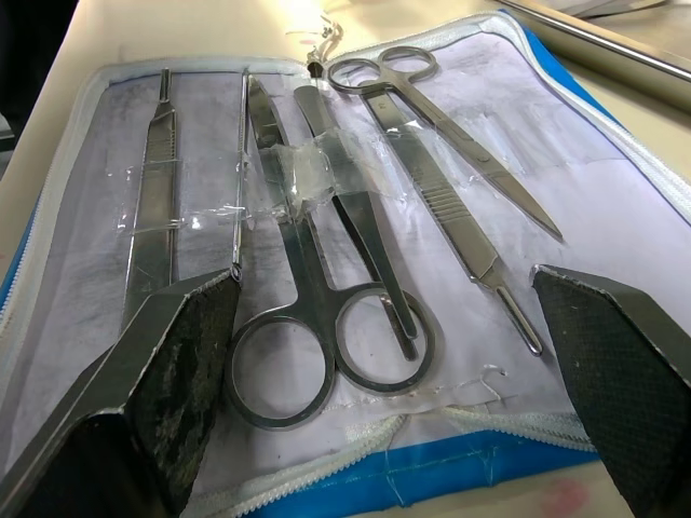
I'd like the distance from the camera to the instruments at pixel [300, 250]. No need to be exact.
11 cm
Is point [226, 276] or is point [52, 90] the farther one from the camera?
point [52, 90]
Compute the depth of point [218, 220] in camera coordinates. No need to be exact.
12 cm
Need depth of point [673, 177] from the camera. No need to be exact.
12 cm
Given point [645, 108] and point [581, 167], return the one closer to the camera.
point [581, 167]
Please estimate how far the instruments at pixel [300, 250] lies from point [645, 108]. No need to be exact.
14 cm
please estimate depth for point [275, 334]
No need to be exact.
10 cm
